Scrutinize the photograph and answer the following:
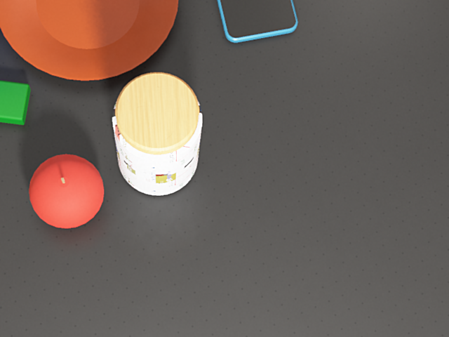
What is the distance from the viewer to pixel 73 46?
1037mm

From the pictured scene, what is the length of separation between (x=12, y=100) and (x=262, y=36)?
0.843 feet

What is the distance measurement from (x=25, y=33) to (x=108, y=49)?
0.272 feet

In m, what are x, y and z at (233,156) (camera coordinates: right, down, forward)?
(0.009, -0.011, 1.019)

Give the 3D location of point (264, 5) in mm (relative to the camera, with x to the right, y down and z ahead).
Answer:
(41, -165, 1057)

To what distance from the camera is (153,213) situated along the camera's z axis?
998 millimetres

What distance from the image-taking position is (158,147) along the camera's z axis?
0.871 meters

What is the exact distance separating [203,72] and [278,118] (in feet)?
0.290

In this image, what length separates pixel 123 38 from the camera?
104.2 centimetres

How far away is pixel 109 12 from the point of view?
105.0 cm

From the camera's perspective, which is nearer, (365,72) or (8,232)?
(8,232)

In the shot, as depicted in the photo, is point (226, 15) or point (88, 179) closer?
point (88, 179)

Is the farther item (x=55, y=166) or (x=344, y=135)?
(x=344, y=135)

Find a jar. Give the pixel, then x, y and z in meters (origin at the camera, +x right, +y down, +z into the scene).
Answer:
[157,133], at (-0.056, -0.030, 0.875)

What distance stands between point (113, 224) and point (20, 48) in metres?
0.197

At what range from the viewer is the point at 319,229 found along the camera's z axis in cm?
100.3

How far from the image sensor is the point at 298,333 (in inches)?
38.33

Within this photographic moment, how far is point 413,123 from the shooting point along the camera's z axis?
3.411ft
